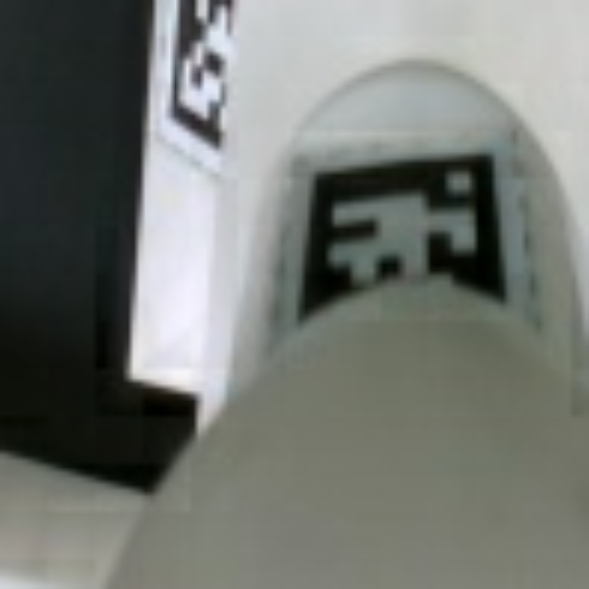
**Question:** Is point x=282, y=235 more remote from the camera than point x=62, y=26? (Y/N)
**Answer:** N

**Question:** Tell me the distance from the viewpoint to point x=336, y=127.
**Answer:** 4.2 inches

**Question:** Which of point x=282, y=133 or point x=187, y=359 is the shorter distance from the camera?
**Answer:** point x=282, y=133

